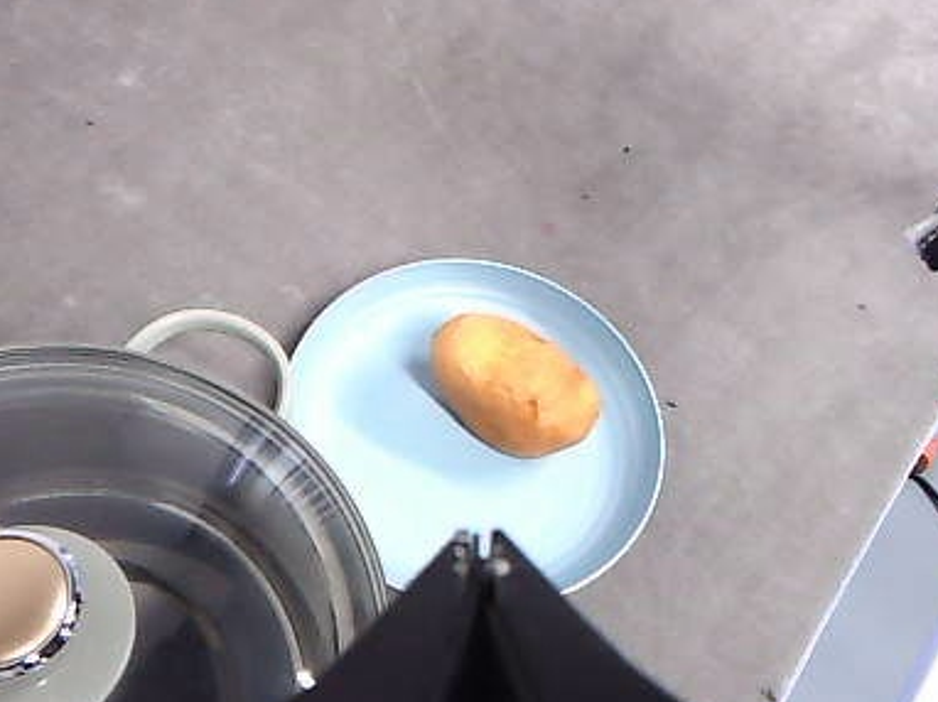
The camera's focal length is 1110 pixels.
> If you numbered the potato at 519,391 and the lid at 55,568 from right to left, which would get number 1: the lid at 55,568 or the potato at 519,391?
the potato
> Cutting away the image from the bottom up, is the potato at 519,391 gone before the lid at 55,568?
no
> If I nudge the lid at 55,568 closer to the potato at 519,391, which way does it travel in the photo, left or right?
right
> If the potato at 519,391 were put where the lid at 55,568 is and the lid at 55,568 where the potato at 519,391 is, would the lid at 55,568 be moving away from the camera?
yes
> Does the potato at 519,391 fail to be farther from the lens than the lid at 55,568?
no
